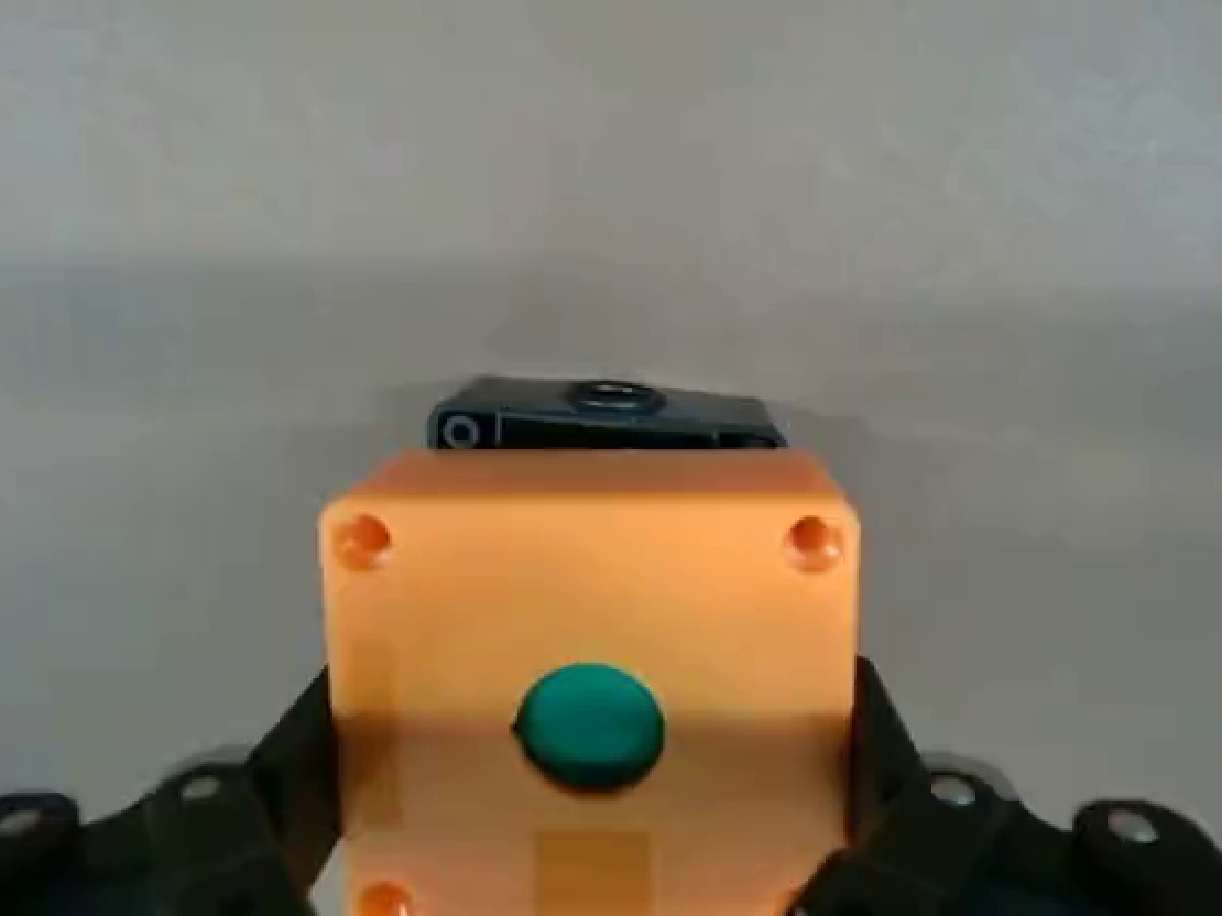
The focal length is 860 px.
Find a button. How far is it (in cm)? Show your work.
Pixel: (588, 725)
Edge pixels: (523, 704), (661, 750)
Apparent size = √((661 − 523)² + (750 − 704)²) = 145 px
Real size ≈ 2.1 cm
Distance = focal length × real size ÷ apparent size = 860 × 2.1 ÷ 145 = 12.5 cm
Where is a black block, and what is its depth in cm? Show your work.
Pixel: (606, 415)
Edge pixels: (432, 412), (769, 412)
Apparent size = 769 − 432 = 337 px
Real size ≈ 7.0 cm
Distance = focal length × real size ÷ apparent size = 860 × 7.0 ÷ 337 = 17.9 cm
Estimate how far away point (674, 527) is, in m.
0.12
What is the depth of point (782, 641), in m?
0.12
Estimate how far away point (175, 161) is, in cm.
18.7
